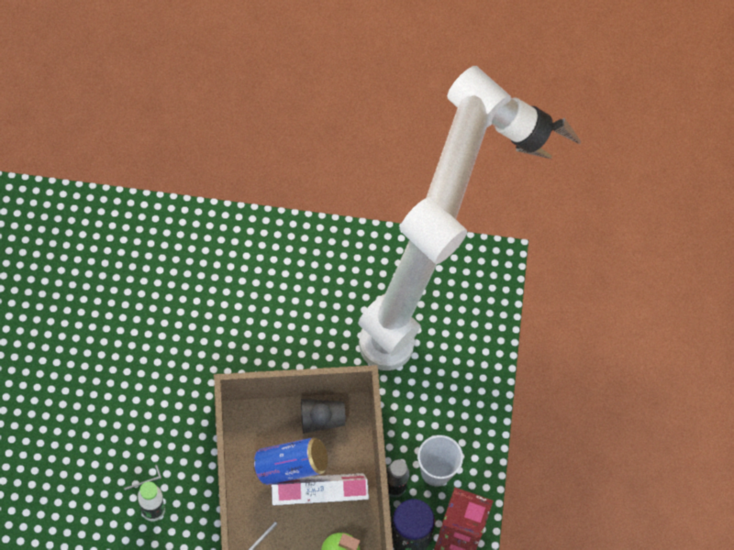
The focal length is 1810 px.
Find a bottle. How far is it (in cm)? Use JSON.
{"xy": [397, 478], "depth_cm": 326.9}
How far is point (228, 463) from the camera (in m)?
3.37
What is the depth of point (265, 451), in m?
3.26
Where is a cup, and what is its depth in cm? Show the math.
Position in the image: (439, 459)
Edges: (440, 435), (440, 485)
Apparent span = 485 - 435 = 50 px
Real span ≈ 9.1 cm
Distance = focal length · real span / apparent span = 1810 · 9.1 / 50 = 329.4 cm
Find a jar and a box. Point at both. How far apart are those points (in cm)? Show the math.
Jar: pixel (412, 525), depth ≈ 321.1 cm
Box: pixel (463, 522), depth ≈ 314.9 cm
Gap in the image plane ≈ 8.9 cm
Depth gap = 321.1 - 314.9 = 6.2 cm
Straight-line distance = √(gap in the image plane² + depth gap²) = √(8.9² + 6.2²) = 10.8 cm
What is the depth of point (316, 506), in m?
3.34
